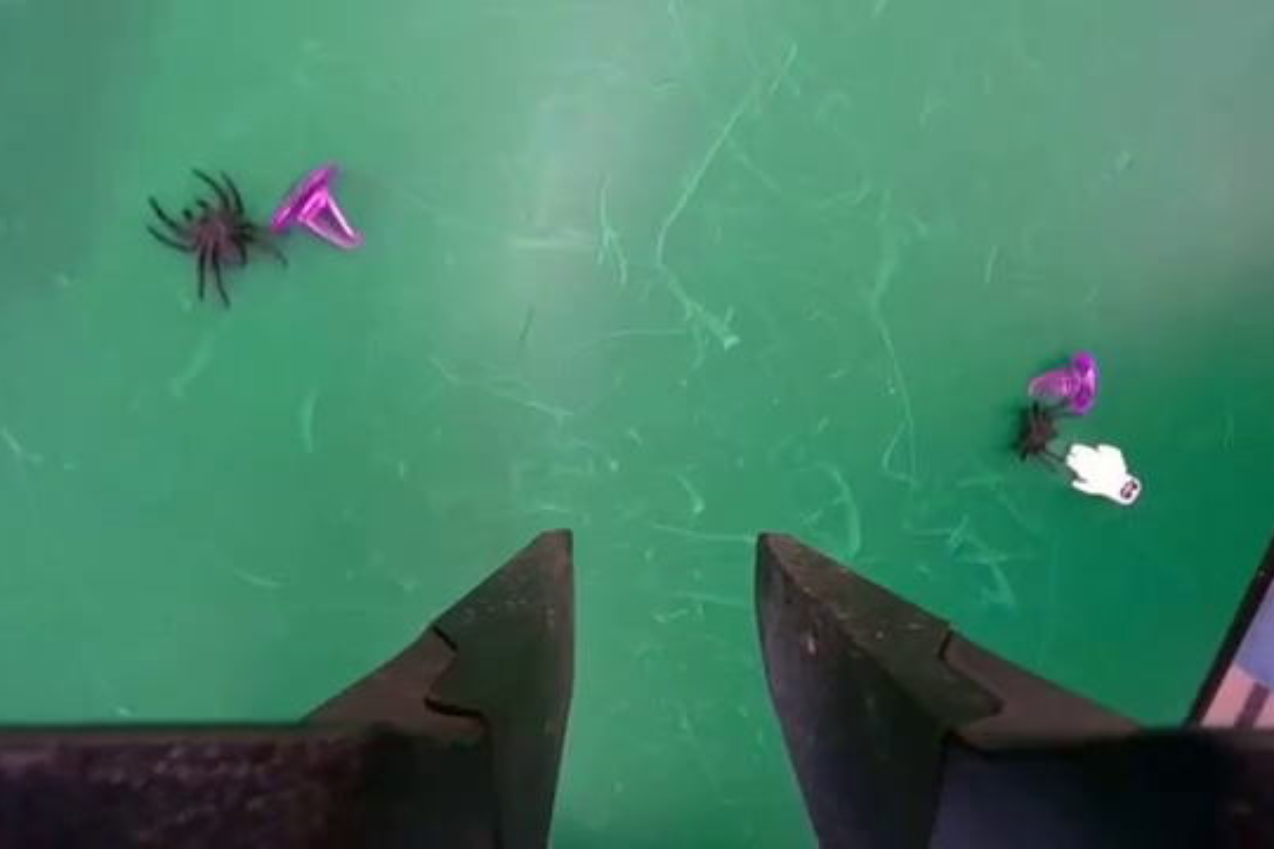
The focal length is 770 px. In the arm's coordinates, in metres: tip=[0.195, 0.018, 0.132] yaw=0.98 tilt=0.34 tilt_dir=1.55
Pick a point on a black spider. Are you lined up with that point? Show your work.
Black spider: pixel (206, 229)
Spot straight below the gripper: (507, 420)
Error right in the picture ≈ -0.081 m
Error up in the picture ≈ 0.056 m
Picture right, in the arm's axes = (cos(yaw), sin(yaw)) = (cos(0.98), sin(0.98)) = (0.557, 0.830)
Picture up, in the arm's axes = (-sin(yaw), cos(yaw)) = (-0.830, 0.557)
Move = error right · picture right + error up · picture up = -0.081 · (0.557, 0.830) + 0.056 · (-0.830, 0.557) = (-0.092, -0.036) m
New position = tip + move = (0.195, 0.018) + (-0.092, -0.036) = (0.103, -0.018) m
Distance to move = √((-0.092)² + (-0.036)²) = 0.099 m
Lined up (within 0.02 m)? 0.099 ≥ 0.02, so no
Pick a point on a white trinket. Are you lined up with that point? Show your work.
White trinket: pixel (1105, 475)
Spot straight below the gripper: (507, 420)
Error right in the picture ≈ 0.246 m
Error up in the picture ≈ -0.033 m
Picture right, in the arm's axes = (cos(yaw), sin(yaw)) = (cos(0.98), sin(0.98)) = (0.557, 0.830)
Picture up, in the arm's axes = (-sin(yaw), cos(yaw)) = (-0.830, 0.557)
Move = error right · picture right + error up · picture up = 0.246 · (0.557, 0.830) + (-0.033) · (-0.830, 0.557) = (0.164, 0.186) m
New position = tip + move = (0.195, 0.018) + (0.164, 0.186) = (0.359, 0.204) m
Distance to move = √(0.164² + 0.186²) = 0.248 m
Lined up (within 0.02 m)? 0.248 ≥ 0.02, so no
